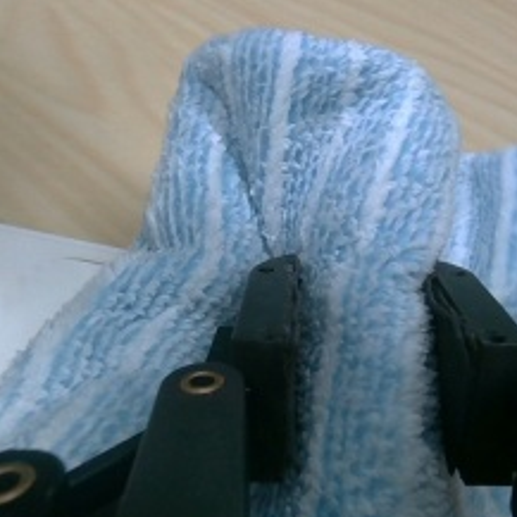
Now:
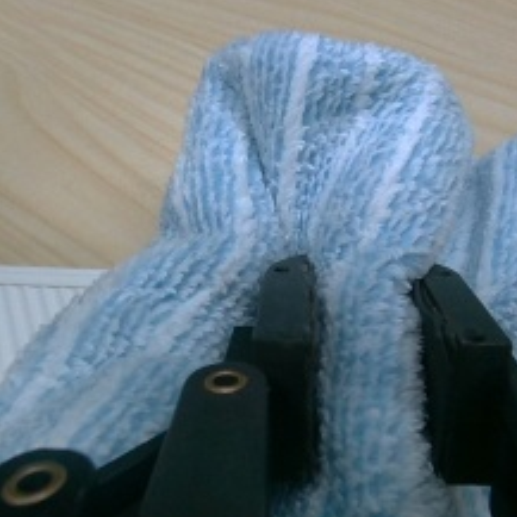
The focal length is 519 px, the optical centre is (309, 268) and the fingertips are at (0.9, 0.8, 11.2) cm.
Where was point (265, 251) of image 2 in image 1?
[416, 261]
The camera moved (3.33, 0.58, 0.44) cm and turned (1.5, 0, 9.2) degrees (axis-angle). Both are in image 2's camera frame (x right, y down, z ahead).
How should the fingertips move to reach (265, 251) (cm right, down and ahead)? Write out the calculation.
Match in image 1: (416, 261)
Lens distortion: small
Corrected for the turn = (416, 261) rotated by (-1.5, 0, -9.2) degrees = (415, 258)
Disparity in x = 415 - 265 = 150 px
Pixels from centre = 415 - 309 = 106 px
Depth = (focal length × move right - pixels from centre × move ahead) / disparity = (519 × 3.33 - 106 × 0.44) / 150 = (1728.27 - 46.64) / 150 = 1681.63 / 150 = 11.2 cm
Right of the camera = (x - centre x) × depth / focal length = (265 - 309) × 11.2 / 519 = -0.9 cm
Down from the camera = (y - centre y) × depth / focal length = (251 - 268) × 11.2 / 519 = -0.4 cm
Offset = (right, down, depth) - fingertips = (-0.9, -0.4, 11.2) - (0.9, 0.8, 11.2) = (-1.8, -1.2, 0.0) cm
Between the fingers? maybe
